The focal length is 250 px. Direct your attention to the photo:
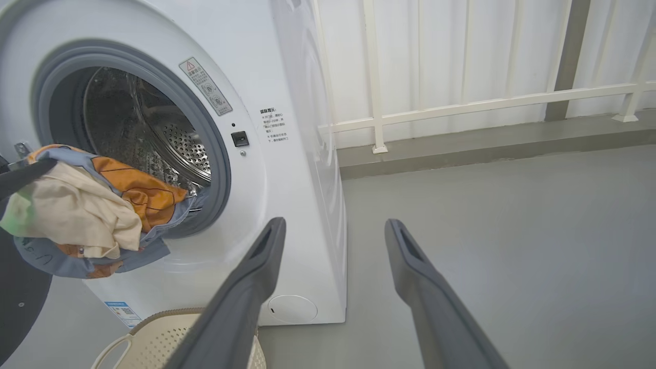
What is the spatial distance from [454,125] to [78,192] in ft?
4.498

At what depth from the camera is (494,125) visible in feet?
4.090

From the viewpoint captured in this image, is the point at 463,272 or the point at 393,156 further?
the point at 393,156

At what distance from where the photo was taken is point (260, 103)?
324 millimetres

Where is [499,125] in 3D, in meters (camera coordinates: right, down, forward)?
(0.869, -0.278, 1.249)

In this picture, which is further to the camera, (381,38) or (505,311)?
(381,38)

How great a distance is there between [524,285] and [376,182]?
25.05 inches

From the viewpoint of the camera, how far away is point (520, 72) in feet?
3.503

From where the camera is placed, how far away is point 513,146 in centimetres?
113.1

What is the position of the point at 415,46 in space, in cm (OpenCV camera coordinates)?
(36.4, -55.5, 102.9)

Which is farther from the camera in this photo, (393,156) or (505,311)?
(393,156)

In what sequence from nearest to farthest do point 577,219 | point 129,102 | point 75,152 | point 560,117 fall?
point 75,152 → point 129,102 → point 577,219 → point 560,117

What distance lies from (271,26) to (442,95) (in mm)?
1040

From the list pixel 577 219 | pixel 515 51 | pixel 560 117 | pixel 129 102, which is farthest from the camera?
pixel 560 117

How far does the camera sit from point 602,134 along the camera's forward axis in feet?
3.378

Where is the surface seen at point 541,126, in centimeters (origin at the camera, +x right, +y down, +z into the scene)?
(107.3, -27.4, 122.8)

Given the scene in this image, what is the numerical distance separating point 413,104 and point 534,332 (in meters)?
0.932

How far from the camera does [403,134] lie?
1274 millimetres

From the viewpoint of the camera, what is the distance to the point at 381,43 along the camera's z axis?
1.026 meters

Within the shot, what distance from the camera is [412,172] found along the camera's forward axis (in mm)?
1134

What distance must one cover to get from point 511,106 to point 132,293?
59.11 inches

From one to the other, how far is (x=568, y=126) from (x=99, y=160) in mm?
1692

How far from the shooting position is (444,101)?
1133 millimetres
